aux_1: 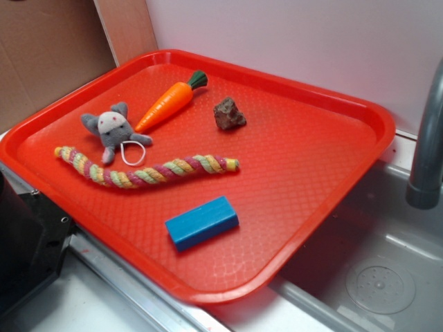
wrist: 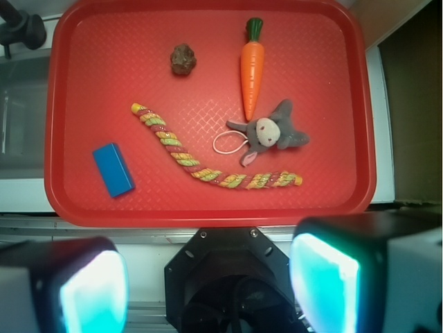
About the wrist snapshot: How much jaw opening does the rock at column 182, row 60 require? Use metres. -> 0.033 metres
